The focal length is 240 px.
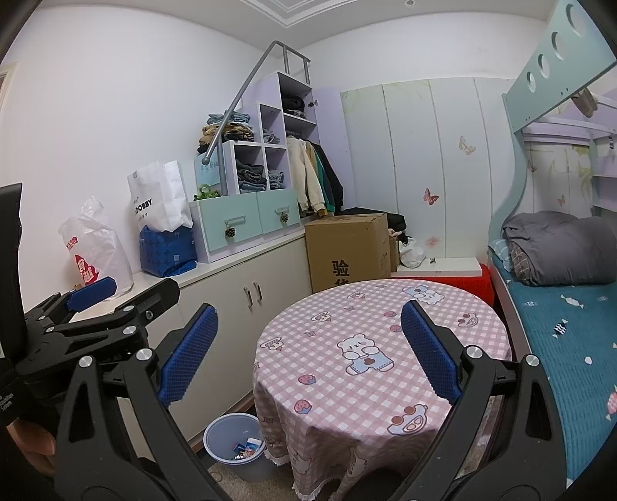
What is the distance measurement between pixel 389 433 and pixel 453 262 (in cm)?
166.5

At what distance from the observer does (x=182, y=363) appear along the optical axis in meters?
0.075

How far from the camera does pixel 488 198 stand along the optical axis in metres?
1.430

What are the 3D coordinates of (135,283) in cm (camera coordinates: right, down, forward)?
(-76.1, 20.0, 82.2)

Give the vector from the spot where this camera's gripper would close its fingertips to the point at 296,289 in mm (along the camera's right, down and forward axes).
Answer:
(-81, 276, 1287)

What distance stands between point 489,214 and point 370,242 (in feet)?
3.561

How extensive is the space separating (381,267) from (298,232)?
593 mm

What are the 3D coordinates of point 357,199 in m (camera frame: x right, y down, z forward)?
(0.404, -0.325, 1.976)

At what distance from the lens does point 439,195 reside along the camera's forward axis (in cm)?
163.6

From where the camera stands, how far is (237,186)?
1.189 metres

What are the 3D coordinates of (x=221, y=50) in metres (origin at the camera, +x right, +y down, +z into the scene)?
(-0.712, -1.511, 1.384)

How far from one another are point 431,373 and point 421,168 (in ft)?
6.170

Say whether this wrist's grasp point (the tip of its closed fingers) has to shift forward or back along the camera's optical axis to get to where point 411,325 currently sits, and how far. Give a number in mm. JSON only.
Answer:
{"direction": "back", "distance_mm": 26}

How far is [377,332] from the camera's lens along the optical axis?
48.2 centimetres

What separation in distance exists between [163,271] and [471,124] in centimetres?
217.4

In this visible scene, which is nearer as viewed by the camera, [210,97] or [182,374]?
[182,374]

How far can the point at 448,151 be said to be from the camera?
59.79 inches

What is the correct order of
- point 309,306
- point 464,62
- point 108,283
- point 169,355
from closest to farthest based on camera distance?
point 169,355, point 108,283, point 309,306, point 464,62

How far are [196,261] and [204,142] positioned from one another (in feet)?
2.386

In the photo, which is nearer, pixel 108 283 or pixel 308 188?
pixel 108 283

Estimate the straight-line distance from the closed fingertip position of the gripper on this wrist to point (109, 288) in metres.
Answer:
0.200

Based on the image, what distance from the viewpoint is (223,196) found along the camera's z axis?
3.581 ft

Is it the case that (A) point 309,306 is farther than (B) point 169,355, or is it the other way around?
(A) point 309,306

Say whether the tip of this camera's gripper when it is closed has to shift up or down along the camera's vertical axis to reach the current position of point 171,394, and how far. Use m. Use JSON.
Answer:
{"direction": "down", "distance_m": 0.019}

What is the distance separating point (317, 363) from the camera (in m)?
0.408

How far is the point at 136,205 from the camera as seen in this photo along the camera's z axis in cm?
86.9

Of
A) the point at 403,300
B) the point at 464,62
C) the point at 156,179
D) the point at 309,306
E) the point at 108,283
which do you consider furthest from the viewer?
the point at 464,62
